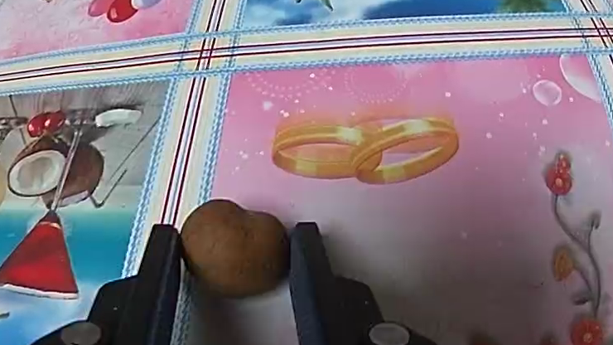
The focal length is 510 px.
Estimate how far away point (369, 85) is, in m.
0.157
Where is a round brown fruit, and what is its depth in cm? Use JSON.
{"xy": [238, 253], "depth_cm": 10.7}
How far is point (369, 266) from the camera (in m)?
0.121
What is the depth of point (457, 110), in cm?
14.2
